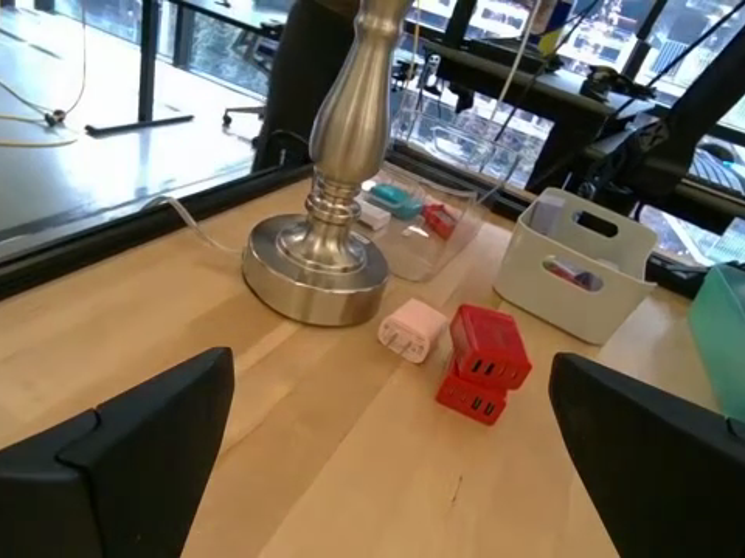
Suppose I mirror this picture across its horizontal axis. Would the red block at x=495, y=365 then appear on the left or right? Answer: right
To tow the red block at x=495, y=365 toward the nearer side edge of the picture, do you pull it left? Answer: no
